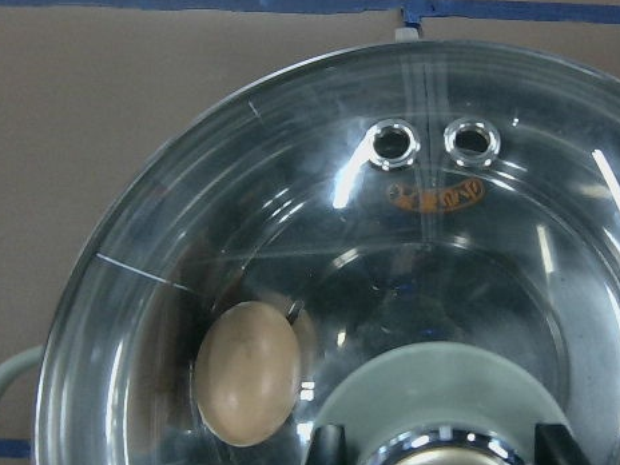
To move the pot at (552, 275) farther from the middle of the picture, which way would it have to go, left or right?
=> Right.
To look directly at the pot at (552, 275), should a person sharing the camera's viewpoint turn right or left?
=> Right.
